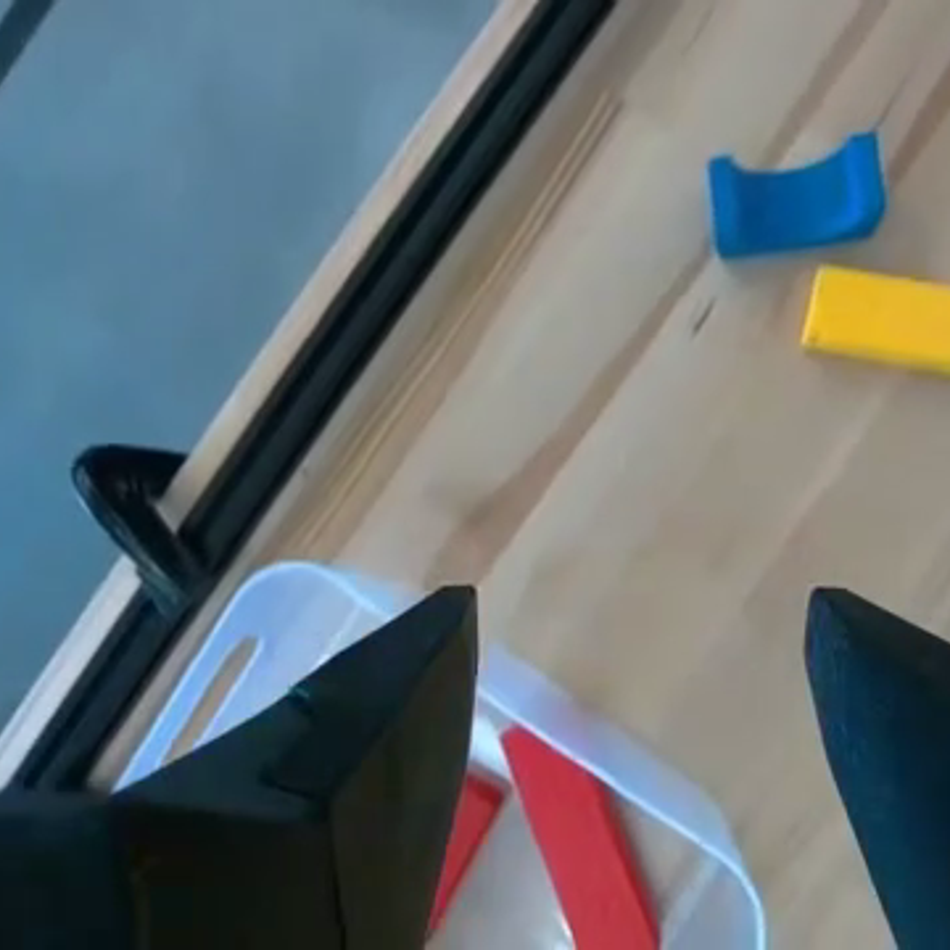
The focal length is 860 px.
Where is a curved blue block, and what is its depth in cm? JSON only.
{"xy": [811, 207], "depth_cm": 32.8}
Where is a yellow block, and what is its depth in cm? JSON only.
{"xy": [903, 320], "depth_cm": 31.3}
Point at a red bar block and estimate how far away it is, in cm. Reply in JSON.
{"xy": [581, 843], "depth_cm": 31.8}
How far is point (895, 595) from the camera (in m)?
0.320
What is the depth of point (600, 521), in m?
0.343
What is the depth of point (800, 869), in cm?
31.8
